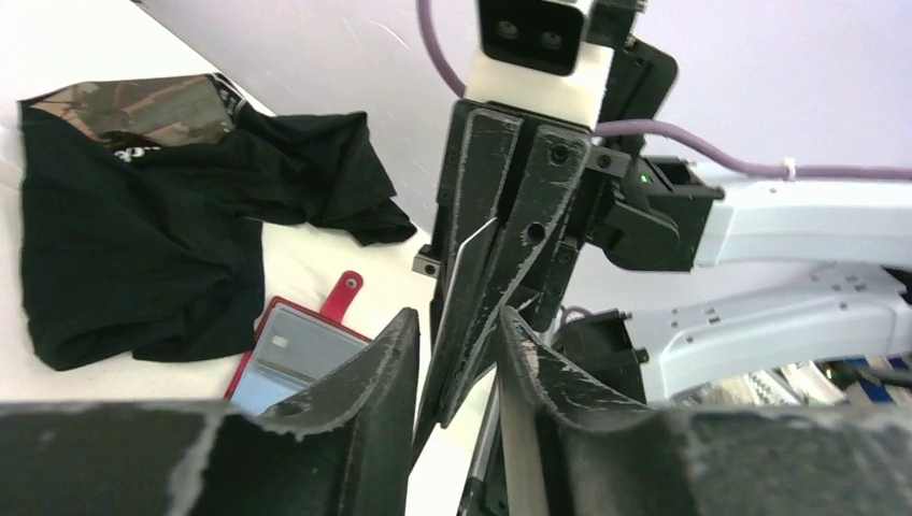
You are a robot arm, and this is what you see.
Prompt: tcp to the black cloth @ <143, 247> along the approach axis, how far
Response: approx. 12.6cm

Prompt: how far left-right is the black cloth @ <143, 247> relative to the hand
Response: left by 21.5cm

